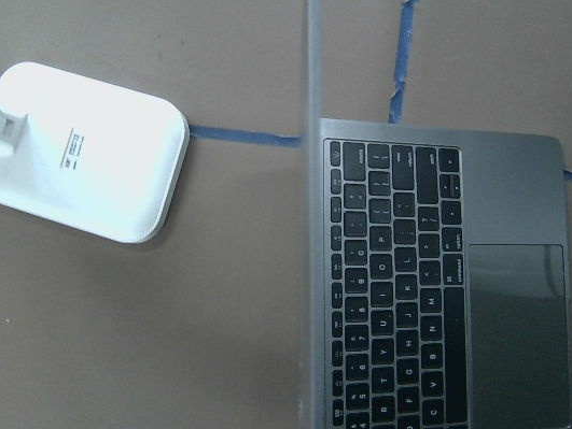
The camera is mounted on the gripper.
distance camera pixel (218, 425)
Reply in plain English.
Seen from the camera, pixel (218, 425) lies at a depth of 39.7 cm.
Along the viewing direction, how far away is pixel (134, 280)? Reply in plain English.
Pixel (134, 280) appears at a camera distance of 41.4 cm.
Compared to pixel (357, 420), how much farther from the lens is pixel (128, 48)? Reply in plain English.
Measured from the camera, pixel (128, 48) sits behind pixel (357, 420) by 9.4 cm.
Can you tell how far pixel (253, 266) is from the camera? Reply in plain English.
From the lens, pixel (253, 266) is about 40.7 cm away.
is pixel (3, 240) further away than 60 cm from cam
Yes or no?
No.
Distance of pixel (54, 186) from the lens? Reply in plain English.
The distance between the lens and pixel (54, 186) is 40.4 cm.
